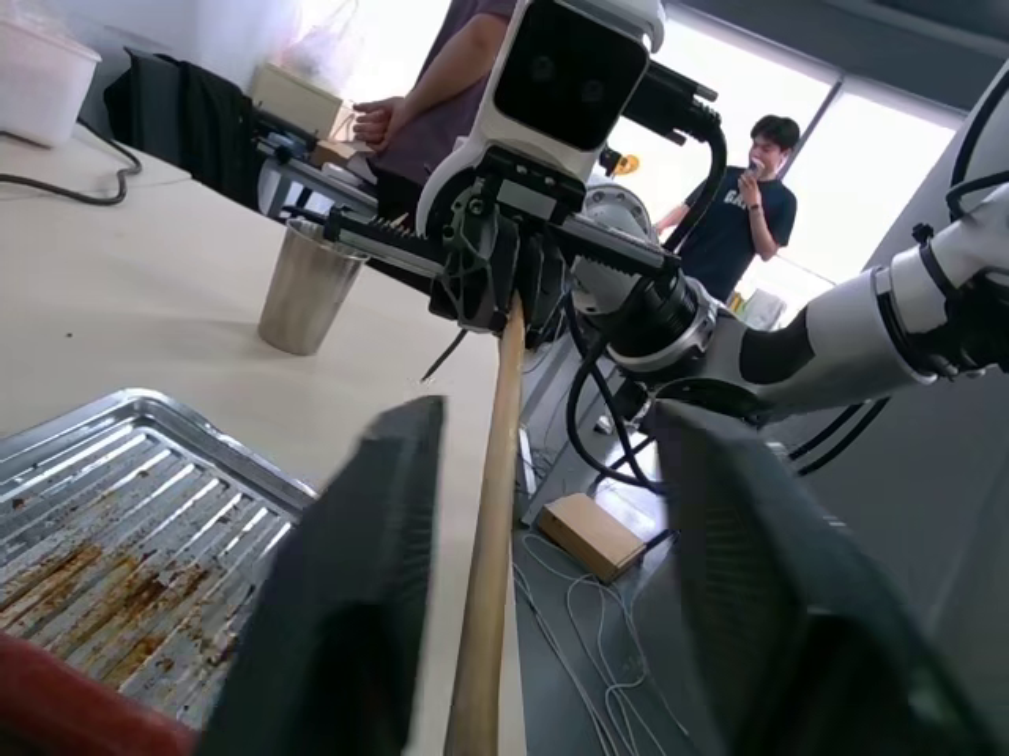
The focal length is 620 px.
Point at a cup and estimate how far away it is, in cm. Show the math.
Pixel: (311, 287)
Endpoints: (273, 272), (339, 309)
Size in the image = √((339 − 273)² + (309 − 272)²) = 76 px
Real size ≈ 5.5 cm
Distance from the camera = focal length × real size / size in the image = 620 × 5.5 / 76 = 44.9 cm
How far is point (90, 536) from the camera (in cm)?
23.2
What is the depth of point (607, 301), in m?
0.328
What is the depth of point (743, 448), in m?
0.080
